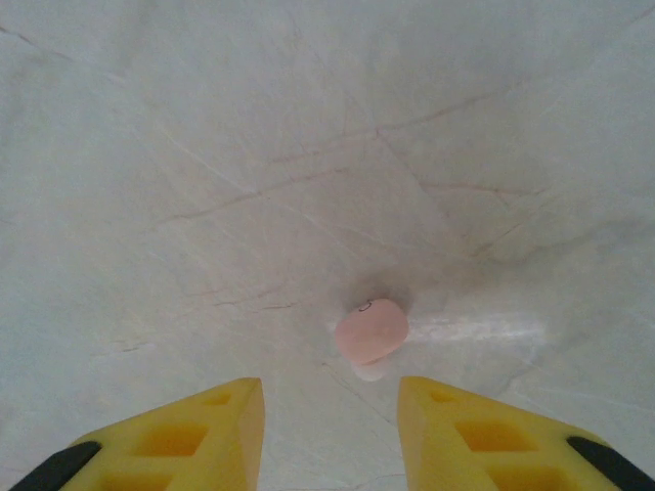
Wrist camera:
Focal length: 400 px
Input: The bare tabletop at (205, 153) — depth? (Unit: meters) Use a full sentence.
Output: The camera is separated from the bare tabletop at (205, 153) by 0.115 m.
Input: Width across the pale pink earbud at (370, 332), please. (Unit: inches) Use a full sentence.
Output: Measured across, the pale pink earbud at (370, 332) comes to 0.8 in.
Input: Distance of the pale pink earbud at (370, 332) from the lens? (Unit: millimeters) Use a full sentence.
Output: From the viewpoint of this photo, the pale pink earbud at (370, 332) is 112 mm away.
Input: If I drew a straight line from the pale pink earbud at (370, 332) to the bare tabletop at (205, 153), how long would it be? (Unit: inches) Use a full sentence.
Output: A string stretched from the pale pink earbud at (370, 332) to the bare tabletop at (205, 153) would measure 2.7 in.
